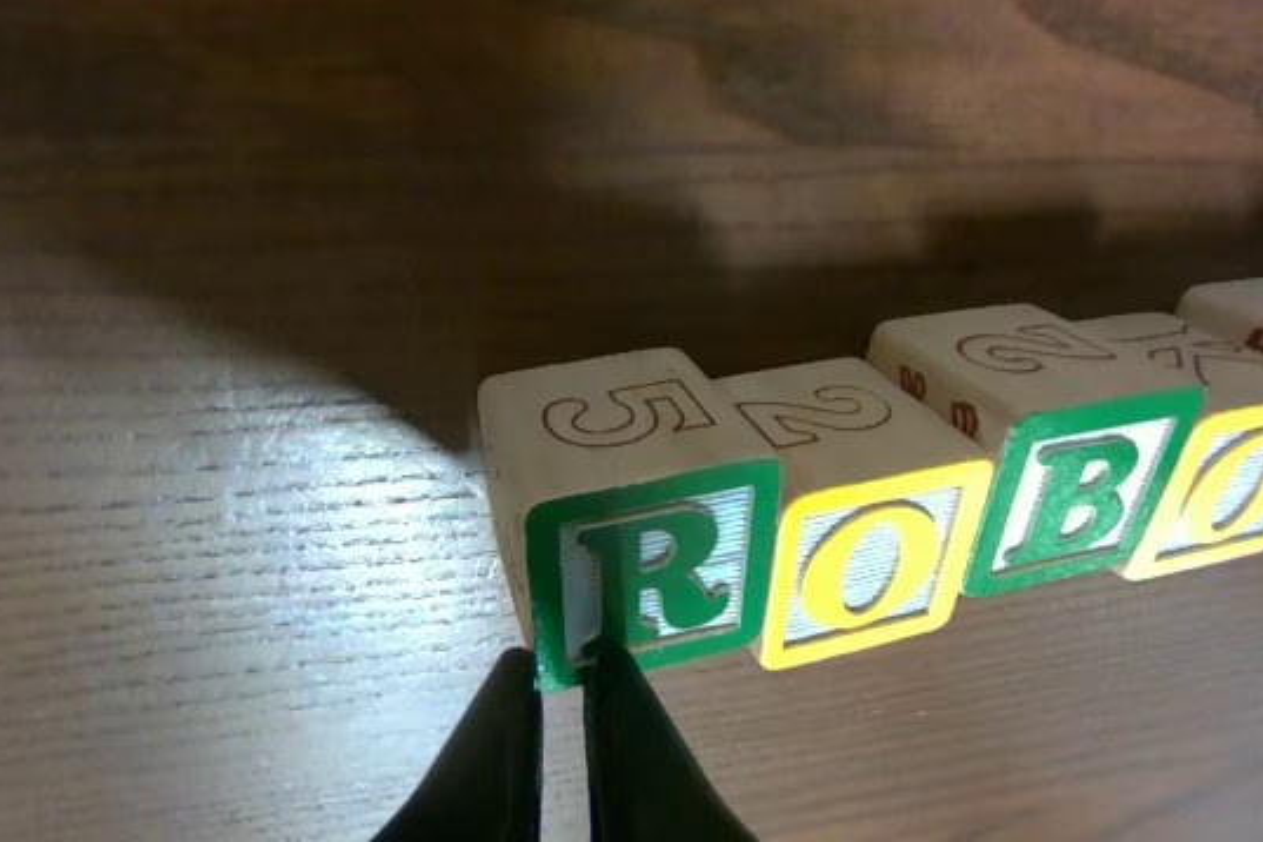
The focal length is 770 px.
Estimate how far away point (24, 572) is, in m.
0.101
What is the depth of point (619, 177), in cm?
9.6
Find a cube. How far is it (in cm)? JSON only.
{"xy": [1078, 415], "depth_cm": 8.9}
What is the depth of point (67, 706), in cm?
11.3
